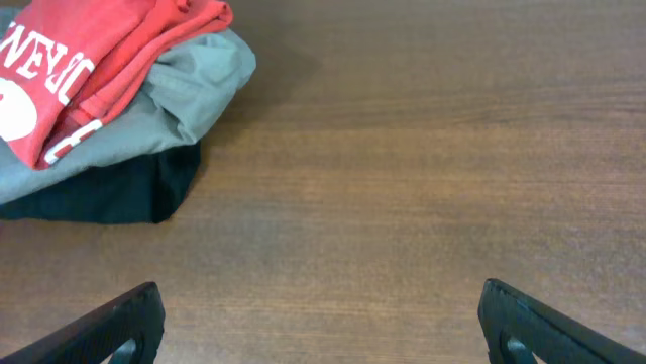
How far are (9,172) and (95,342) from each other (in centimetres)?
29.3

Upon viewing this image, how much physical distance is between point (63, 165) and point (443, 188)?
0.316 meters

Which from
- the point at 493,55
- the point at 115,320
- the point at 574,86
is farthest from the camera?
the point at 493,55

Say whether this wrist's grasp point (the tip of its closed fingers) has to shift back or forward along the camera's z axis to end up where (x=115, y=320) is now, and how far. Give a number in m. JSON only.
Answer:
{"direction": "back", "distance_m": 0.021}

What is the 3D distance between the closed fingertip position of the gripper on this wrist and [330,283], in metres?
0.162

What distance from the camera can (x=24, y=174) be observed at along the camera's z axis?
26.5cm

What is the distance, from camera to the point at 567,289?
22.7 cm

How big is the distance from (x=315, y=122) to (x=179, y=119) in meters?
0.126

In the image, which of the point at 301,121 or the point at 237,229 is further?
the point at 301,121

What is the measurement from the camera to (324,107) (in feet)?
1.106

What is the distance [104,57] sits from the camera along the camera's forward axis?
0.278 m

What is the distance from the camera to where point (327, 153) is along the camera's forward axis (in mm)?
309

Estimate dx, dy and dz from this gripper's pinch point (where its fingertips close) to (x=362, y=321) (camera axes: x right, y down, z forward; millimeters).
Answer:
(28, 65, 140)

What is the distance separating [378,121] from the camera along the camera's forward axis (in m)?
0.319

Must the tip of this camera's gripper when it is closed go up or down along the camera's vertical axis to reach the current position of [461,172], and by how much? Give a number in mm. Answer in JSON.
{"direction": "up", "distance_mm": 43}

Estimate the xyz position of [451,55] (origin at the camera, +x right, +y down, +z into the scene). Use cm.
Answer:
(13.6, -13.7, 34.9)

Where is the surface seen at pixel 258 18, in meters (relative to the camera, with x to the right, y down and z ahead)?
(-0.086, -0.214, 0.425)

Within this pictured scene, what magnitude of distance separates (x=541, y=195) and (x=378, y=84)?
0.601 feet

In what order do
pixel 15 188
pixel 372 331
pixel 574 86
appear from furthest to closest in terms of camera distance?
pixel 574 86 > pixel 15 188 > pixel 372 331

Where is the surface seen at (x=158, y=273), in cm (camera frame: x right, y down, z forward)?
(-13.9, 7.6, 27.3)

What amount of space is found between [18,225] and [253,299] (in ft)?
0.838

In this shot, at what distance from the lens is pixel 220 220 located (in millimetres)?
289

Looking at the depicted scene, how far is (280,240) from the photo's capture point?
273 millimetres

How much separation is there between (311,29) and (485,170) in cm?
26.4

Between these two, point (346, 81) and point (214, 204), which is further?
point (346, 81)

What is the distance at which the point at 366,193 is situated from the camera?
0.929 feet

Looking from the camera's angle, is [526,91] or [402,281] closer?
[402,281]
